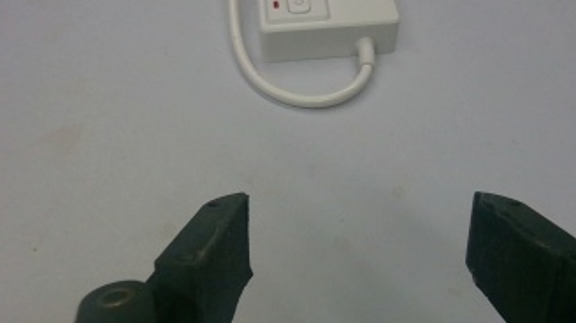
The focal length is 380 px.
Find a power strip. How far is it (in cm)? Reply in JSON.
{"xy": [318, 18], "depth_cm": 22.8}
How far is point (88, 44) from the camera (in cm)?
24.9
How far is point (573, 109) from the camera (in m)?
0.234
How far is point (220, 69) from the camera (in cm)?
24.2
